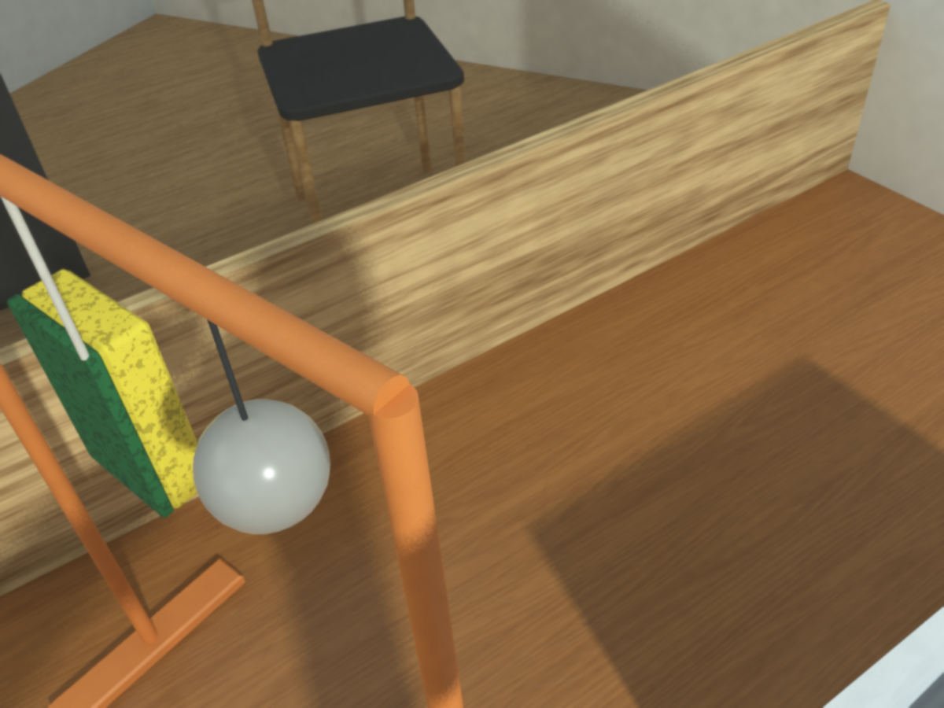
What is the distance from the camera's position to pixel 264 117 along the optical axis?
9.600 feet

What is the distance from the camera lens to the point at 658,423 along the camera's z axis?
32.30 inches

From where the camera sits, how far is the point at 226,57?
3311mm

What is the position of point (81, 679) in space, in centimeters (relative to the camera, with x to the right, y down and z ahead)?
(-29.2, 24.3, 65.0)

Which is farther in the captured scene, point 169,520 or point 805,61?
point 805,61

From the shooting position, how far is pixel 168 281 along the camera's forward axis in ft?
0.755

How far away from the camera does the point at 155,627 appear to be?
679 millimetres

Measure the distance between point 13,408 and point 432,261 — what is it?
39.2cm

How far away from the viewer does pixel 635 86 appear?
9.573ft

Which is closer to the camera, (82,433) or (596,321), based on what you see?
(82,433)

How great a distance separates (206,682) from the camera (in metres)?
0.655

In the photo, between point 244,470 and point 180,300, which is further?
point 244,470

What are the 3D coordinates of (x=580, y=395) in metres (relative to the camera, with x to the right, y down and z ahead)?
(0.107, 0.040, 0.854)

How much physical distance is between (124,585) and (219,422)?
41.8 cm

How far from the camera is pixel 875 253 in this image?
99.2cm

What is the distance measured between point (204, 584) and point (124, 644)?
2.85 inches

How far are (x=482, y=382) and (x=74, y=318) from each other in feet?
1.790
